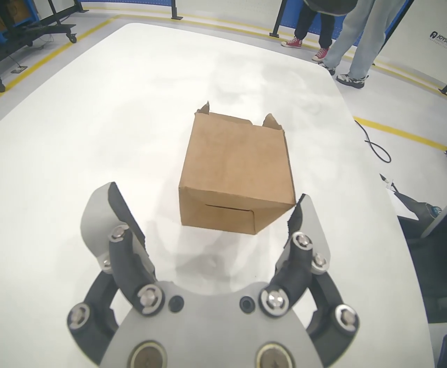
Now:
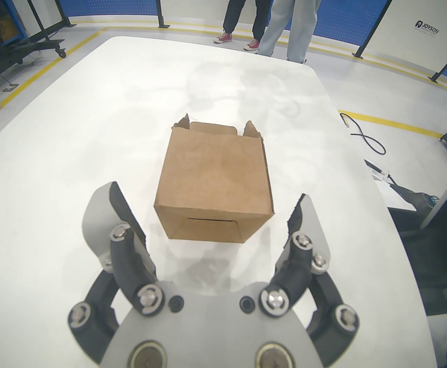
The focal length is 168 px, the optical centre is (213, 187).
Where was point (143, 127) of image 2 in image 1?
[161, 114]
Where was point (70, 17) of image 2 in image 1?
[82, 2]
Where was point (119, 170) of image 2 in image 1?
[137, 156]
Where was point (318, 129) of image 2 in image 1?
[335, 130]
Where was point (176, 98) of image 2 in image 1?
[195, 88]
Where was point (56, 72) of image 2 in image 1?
[66, 57]
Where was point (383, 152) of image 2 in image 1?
[388, 160]
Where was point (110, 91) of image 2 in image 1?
[128, 77]
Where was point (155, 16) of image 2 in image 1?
[169, 7]
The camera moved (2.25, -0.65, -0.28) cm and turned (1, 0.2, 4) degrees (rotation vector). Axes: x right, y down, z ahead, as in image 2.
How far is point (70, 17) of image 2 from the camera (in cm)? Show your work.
Same point in image 1: (82, 2)
Lens distortion: too large to triangulate
Estimated depth ≈ 224.5 cm
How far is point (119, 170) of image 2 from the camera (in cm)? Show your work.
Same point in image 1: (137, 156)
Lens distortion: small
Corrected for the turn = (137, 156) rotated by (-1, -0.2, -4) degrees = (135, 164)
Parallax in x = 135 - 119 = 16 px
Pixels from centre = 135 - 213 = -78 px
Depth = (focal length × move right - pixels from centre × move ahead) / parallax = (168 × 2.25 - (-78) × (-0.28)) / 16 = (378 - 21.84) / 16 = 356.16 / 16 = 22.3 cm
